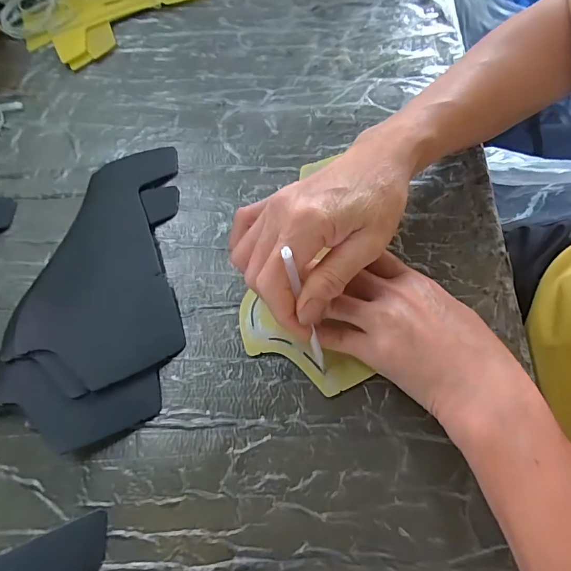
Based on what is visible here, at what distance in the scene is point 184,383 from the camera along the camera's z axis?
0.296 m

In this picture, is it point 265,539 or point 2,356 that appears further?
point 2,356

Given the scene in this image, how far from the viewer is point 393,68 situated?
375 millimetres

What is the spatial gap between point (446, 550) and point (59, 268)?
1.068 feet

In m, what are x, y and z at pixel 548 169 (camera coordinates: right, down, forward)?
(0.310, -0.137, 0.457)

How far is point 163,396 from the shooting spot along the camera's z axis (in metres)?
0.293

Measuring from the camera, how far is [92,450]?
0.904ft

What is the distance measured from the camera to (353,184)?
0.743 feet

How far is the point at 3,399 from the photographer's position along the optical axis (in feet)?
0.942

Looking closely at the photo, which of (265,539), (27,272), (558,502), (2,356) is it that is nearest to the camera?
(558,502)

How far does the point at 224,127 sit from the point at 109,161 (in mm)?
102

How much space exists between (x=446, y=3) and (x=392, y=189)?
299mm

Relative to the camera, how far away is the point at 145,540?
0.264 metres

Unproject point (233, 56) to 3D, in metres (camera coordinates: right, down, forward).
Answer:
(-0.050, -0.225, 0.397)

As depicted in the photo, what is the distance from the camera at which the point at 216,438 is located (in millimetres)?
281

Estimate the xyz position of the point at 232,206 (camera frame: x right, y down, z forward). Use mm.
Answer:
(-42, -66, 340)

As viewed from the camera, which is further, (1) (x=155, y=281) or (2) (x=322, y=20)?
(2) (x=322, y=20)

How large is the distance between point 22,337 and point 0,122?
21.3 cm

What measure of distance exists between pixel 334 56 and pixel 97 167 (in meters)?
0.242

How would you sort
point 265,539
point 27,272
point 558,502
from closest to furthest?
point 558,502 → point 265,539 → point 27,272

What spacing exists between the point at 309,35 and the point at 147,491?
0.412m

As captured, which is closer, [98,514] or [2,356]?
[98,514]

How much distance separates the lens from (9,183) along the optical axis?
0.360 m
